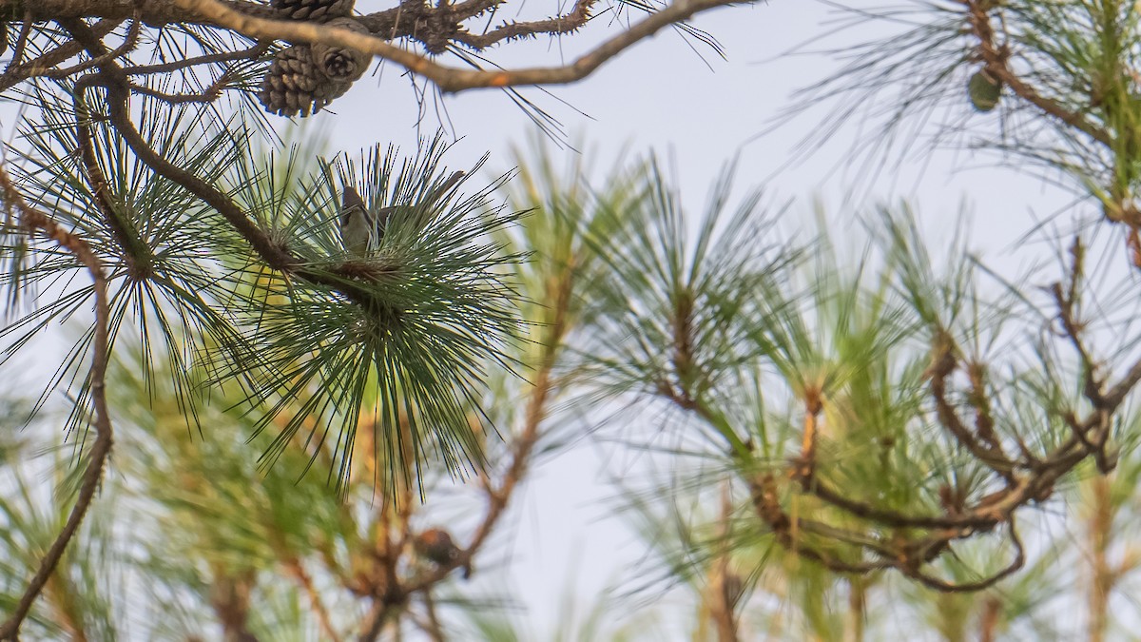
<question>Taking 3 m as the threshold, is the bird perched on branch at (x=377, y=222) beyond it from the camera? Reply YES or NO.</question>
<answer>NO</answer>
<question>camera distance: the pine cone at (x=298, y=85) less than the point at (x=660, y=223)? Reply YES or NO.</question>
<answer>YES</answer>
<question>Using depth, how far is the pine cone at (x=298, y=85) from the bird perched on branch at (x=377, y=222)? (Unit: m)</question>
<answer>0.119 m</answer>
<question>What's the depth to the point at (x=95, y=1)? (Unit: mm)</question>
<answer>1155 mm</answer>
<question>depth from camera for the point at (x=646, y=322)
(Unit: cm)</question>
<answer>178.6 cm</answer>
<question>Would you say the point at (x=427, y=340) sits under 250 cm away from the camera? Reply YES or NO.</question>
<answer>YES</answer>
